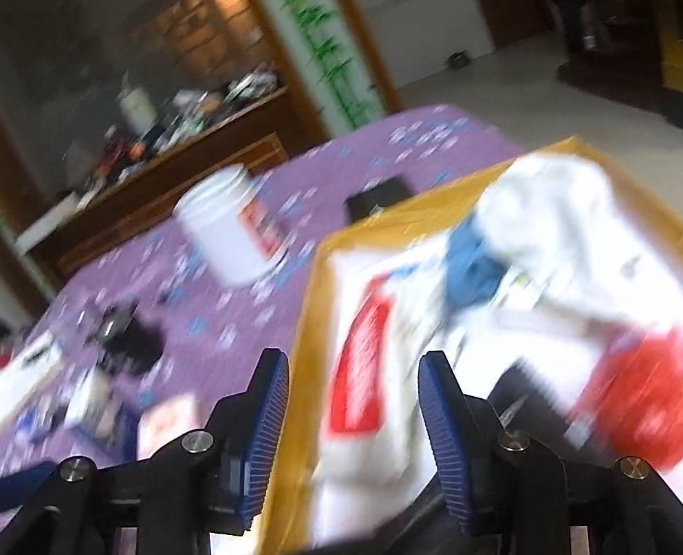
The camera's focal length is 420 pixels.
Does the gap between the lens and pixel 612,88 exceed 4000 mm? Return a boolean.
False
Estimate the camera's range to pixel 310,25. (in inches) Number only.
46.8
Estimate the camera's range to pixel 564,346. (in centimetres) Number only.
20.3
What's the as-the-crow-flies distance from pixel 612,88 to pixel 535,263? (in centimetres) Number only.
272.7
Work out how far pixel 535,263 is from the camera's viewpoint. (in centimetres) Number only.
20.7
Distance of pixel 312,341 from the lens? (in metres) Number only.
0.273
